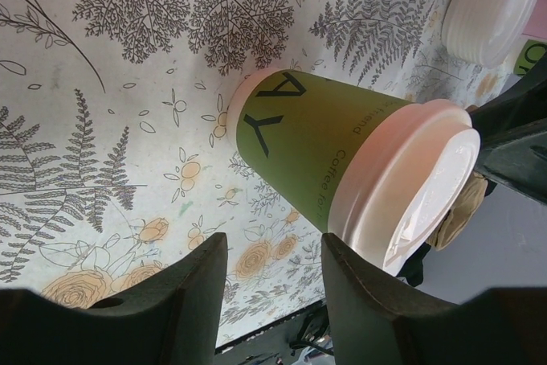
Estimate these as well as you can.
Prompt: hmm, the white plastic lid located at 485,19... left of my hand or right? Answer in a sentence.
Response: Measured against the claw, the white plastic lid located at 485,19 lies right.

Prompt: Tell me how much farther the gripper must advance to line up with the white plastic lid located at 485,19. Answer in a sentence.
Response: Along where the gripper points, the separation between its tips and the white plastic lid located at 485,19 is 0.226 m.

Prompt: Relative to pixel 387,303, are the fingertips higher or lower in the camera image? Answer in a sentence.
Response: In the camera image, the fingertips appear higher than pixel 387,303.

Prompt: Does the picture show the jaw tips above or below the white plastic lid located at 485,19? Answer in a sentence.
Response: The jaw tips appear below the white plastic lid located at 485,19 in the picture.

